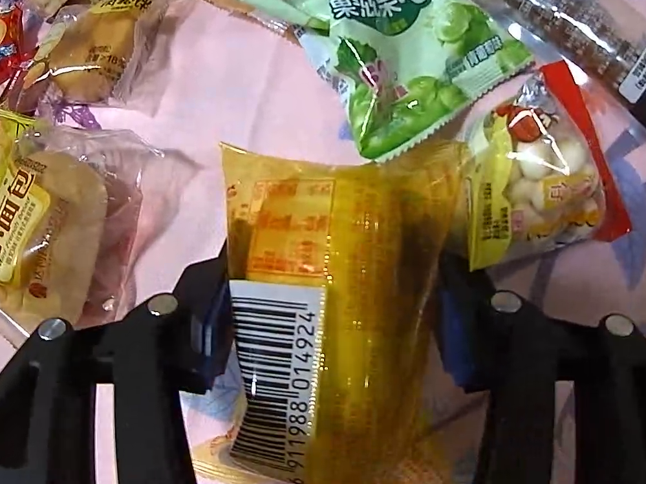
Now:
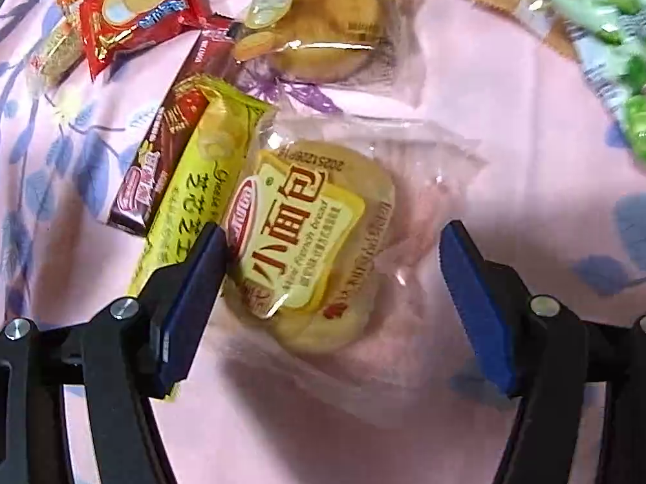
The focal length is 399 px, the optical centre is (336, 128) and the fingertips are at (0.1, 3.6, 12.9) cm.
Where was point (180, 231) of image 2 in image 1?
out of view
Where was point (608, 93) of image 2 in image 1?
[342, 88]
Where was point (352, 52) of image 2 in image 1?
[90, 72]
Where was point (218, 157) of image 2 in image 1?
out of view
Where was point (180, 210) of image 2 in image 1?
out of view
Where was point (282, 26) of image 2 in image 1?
[55, 56]
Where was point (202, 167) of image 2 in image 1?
out of view
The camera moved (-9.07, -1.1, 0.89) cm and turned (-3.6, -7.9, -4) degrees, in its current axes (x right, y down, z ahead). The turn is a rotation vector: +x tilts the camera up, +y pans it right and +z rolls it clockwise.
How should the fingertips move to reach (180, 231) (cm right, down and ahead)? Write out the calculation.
In image 1: out of view, so can't triangulate
Depth ≈ 13.7 cm
Right of the camera ≈ -5.8 cm
Down from the camera ≈ 3.9 cm
Offset = (right, down, depth) - fingertips = (-5.8, 3.9, 13.7) - (0.1, 3.6, 12.9) = (-5.9, 0.3, 0.8) cm
Is that point where the fingertips would close? no
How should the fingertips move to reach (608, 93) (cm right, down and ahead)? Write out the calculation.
In image 1: (342, 88)
Lens distortion: too large to triangulate
Depth ≈ 13.8 cm
Right of the camera ≈ 11.4 cm
Down from the camera ≈ -1.4 cm
Offset = (right, down, depth) - fingertips = (11.4, -1.4, 13.8) - (0.1, 3.6, 12.9) = (11.3, -5.0, 0.9) cm
Is that point where the fingertips would close? no
